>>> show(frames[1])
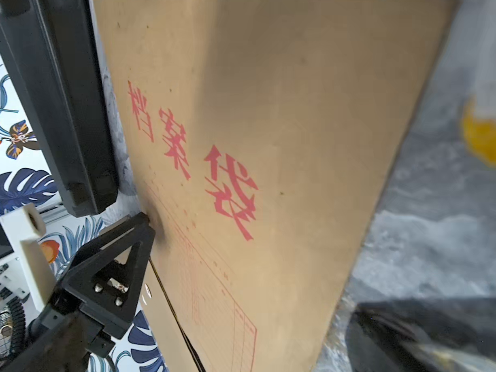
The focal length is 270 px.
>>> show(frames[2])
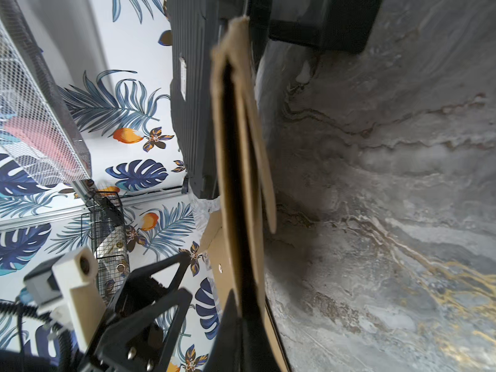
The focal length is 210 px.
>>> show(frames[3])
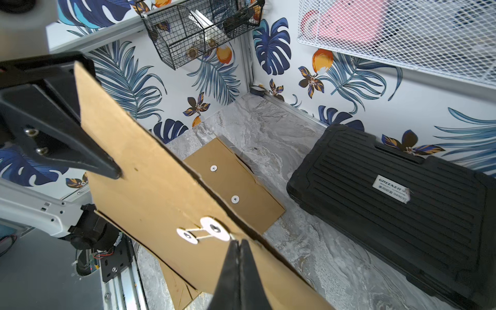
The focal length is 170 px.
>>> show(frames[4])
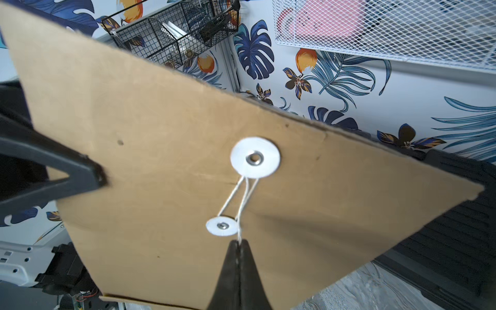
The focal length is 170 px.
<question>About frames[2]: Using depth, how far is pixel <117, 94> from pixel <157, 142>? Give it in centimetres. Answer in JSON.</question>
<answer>{"result_cm": 21.5}</answer>
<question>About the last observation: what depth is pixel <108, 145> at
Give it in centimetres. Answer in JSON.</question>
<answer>{"result_cm": 9.0}</answer>
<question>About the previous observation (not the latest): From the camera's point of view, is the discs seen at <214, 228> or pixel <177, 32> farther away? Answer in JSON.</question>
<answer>{"result": "pixel <177, 32>"}</answer>
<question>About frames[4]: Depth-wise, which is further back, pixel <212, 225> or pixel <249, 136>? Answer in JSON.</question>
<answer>{"result": "pixel <212, 225>"}</answer>
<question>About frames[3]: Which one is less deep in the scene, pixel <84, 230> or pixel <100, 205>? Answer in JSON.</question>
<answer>{"result": "pixel <100, 205>"}</answer>
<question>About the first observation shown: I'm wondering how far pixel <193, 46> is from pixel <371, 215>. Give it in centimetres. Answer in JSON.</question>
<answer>{"result_cm": 9.7}</answer>
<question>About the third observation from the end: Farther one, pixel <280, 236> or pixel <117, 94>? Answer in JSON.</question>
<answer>{"result": "pixel <117, 94>"}</answer>
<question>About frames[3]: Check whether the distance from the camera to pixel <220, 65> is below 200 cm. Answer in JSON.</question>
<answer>{"result": true}</answer>
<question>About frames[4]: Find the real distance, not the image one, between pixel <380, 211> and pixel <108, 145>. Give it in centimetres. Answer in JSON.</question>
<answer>{"result_cm": 15.2}</answer>
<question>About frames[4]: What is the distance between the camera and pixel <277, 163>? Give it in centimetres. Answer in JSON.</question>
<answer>{"result_cm": 8.6}</answer>
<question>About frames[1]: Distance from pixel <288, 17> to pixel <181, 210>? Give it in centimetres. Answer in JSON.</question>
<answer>{"result_cm": 15.5}</answer>
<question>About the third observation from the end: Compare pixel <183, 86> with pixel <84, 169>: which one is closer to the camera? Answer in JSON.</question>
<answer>{"result": "pixel <183, 86>"}</answer>
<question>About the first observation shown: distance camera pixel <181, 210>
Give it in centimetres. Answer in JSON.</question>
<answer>{"result_cm": 20.6}</answer>
